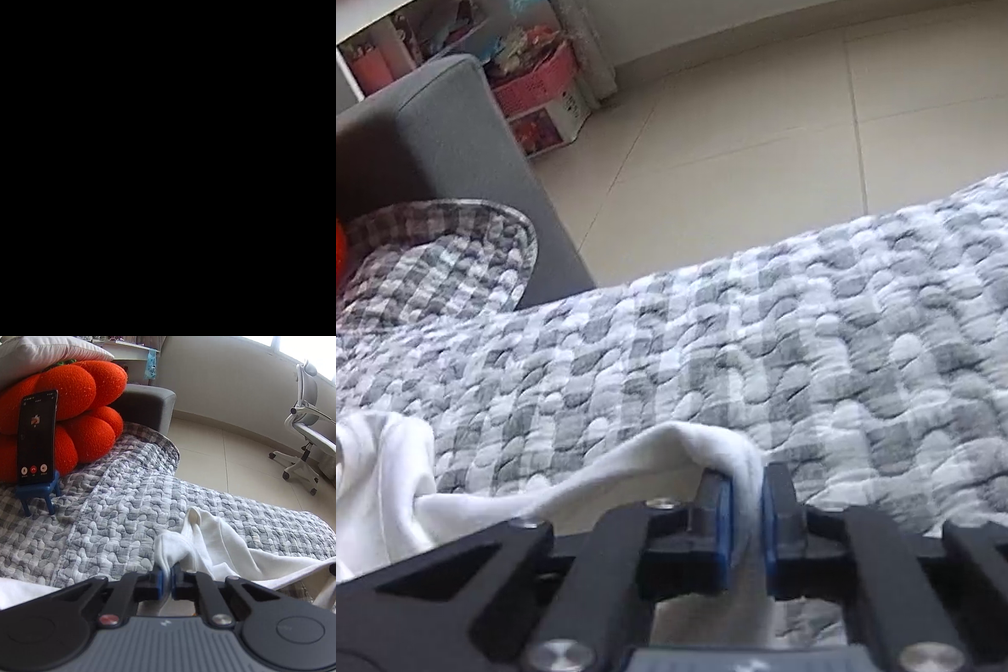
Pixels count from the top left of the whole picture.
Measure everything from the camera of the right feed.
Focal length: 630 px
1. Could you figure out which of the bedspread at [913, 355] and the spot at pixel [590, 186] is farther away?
The spot at pixel [590, 186].
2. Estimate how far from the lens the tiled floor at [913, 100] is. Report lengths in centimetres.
123.9 cm.
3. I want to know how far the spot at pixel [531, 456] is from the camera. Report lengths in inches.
11.0 in.
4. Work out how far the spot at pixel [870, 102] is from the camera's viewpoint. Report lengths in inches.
51.1 in.
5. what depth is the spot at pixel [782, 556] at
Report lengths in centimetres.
9.2 cm.
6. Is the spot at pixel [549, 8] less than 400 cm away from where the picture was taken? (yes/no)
Yes.
